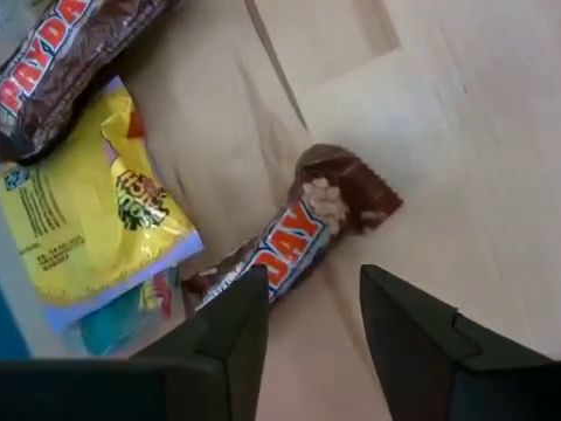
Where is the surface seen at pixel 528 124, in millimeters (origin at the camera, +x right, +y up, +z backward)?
(89, 31, -135)

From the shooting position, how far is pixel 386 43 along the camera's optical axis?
140 millimetres

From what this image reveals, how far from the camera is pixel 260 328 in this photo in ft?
0.279

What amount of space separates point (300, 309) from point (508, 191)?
0.090 m

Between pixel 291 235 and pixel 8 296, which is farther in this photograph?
pixel 8 296

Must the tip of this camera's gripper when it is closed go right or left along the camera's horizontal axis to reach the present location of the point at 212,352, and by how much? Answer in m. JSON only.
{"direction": "left", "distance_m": 0.021}

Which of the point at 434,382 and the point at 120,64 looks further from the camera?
the point at 120,64

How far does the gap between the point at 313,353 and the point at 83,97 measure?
0.136 metres

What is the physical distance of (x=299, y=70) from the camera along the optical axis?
0.145 m

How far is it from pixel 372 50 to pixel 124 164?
0.333 ft

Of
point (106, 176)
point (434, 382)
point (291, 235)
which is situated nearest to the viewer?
point (434, 382)

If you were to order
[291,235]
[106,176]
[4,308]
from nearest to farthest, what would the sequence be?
1. [291,235]
2. [106,176]
3. [4,308]

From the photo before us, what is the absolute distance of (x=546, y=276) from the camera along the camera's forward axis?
5.45 inches

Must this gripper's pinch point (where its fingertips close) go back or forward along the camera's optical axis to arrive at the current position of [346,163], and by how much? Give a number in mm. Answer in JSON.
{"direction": "forward", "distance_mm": 23}

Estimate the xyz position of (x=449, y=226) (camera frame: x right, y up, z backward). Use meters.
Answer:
(0.064, -0.006, -0.142)

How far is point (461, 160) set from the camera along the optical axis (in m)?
0.139

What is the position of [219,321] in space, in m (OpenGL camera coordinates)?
(-0.011, -0.021, -0.071)

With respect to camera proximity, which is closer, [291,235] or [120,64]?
[291,235]

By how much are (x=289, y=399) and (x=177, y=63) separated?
0.145 m

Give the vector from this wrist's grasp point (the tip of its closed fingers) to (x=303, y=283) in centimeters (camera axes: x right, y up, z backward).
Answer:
(-0.1, -0.9, -4.2)

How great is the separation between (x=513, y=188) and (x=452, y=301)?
47mm

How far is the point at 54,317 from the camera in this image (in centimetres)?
15.6

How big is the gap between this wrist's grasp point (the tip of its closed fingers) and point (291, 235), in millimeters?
20

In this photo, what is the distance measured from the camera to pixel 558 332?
0.458 feet

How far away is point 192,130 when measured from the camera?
6.01 inches

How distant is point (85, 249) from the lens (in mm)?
150

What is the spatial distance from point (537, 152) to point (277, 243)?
0.327ft
